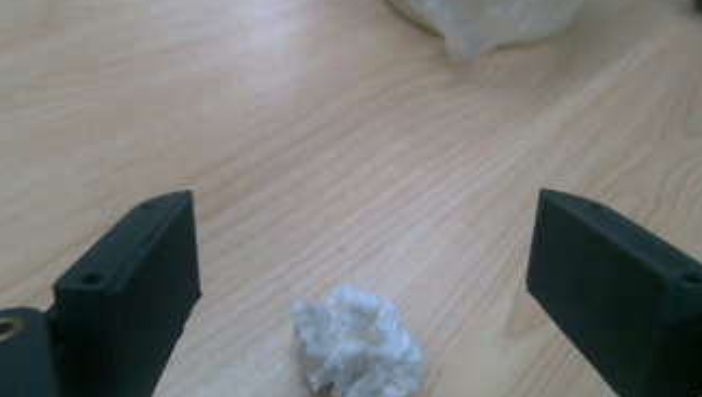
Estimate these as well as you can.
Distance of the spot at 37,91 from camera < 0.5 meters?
yes
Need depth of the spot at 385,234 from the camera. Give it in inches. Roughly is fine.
8 inches
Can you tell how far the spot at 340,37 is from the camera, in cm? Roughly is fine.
28 centimeters
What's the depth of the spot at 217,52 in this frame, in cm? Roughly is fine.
26 centimeters
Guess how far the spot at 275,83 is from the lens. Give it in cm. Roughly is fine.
25 centimeters
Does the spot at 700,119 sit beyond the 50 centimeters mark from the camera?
no
